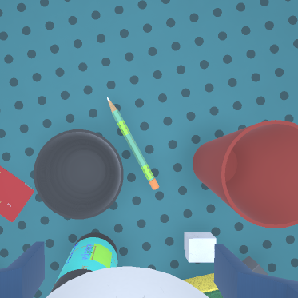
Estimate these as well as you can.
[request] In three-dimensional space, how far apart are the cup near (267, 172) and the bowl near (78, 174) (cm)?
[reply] Around 22.1 cm.
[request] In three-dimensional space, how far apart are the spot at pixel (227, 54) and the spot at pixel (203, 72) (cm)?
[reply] Around 3.9 cm.
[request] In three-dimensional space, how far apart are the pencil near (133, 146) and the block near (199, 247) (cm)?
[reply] Around 15.1 cm.
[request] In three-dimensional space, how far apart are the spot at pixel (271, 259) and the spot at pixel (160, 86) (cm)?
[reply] Around 27.5 cm.
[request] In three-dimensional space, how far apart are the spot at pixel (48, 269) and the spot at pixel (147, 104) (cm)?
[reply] Around 26.0 cm.
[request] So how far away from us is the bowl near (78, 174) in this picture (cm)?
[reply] That's 27.5 cm.
